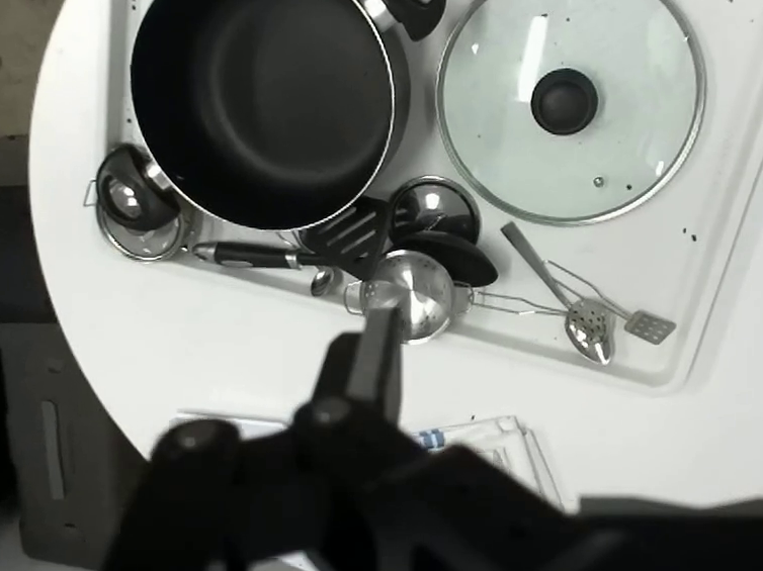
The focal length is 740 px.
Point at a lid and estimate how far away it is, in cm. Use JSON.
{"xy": [572, 92], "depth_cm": 64.0}
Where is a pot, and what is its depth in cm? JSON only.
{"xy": [268, 90], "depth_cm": 75.7}
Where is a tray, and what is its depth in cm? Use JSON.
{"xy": [733, 79], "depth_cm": 66.6}
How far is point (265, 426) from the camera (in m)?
0.895
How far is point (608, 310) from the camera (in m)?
0.758
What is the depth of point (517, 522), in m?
0.086
